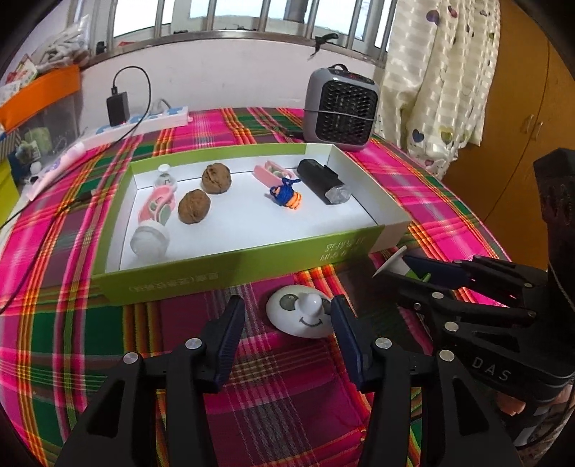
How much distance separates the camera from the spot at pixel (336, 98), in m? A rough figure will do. Around 0.26 m
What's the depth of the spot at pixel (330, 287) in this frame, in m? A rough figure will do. Around 0.16 m
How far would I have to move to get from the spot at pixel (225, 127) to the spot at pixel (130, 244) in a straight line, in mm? Around 308 mm
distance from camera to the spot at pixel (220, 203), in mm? Around 199 mm
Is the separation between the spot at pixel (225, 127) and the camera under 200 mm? No
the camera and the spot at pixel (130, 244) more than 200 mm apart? No
